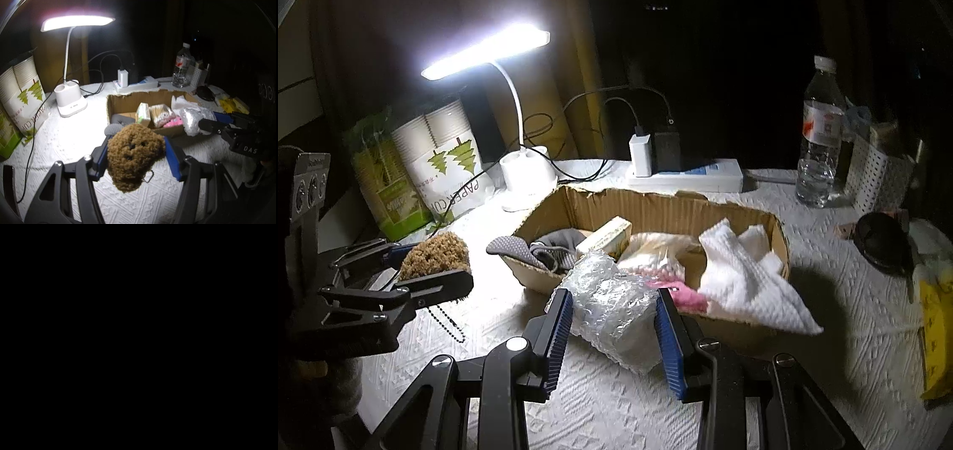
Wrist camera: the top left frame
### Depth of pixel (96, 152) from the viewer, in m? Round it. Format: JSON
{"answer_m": 0.09}

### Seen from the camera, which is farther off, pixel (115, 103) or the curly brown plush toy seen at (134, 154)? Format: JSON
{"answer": "pixel (115, 103)"}

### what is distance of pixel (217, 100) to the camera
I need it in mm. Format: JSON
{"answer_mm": 423}

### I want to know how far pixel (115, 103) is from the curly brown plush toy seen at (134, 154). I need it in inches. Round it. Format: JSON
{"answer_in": 9}

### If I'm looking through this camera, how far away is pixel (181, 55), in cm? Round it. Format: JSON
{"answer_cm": 39}

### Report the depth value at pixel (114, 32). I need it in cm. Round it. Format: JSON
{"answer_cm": 46}

